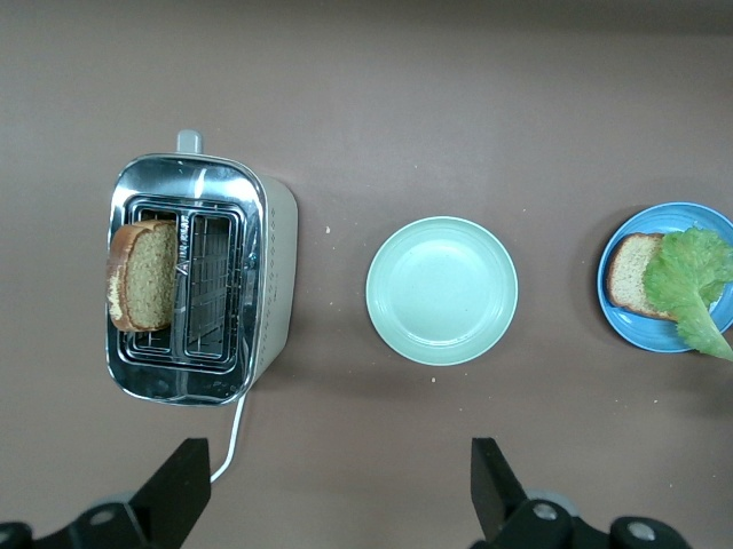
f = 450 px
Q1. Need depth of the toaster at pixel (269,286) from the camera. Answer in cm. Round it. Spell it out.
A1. forty-six centimetres

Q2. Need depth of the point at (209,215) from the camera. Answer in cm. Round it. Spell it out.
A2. forty-two centimetres

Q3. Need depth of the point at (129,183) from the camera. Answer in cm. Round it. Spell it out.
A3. forty-two centimetres

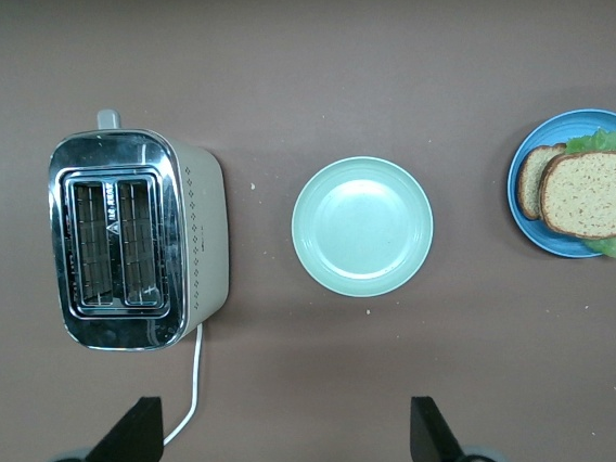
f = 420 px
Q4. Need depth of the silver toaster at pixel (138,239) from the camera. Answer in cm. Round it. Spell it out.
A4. forty-nine centimetres

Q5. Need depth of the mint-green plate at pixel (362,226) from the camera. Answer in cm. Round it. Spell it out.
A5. sixty-one centimetres

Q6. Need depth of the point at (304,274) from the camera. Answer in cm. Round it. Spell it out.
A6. sixty-three centimetres

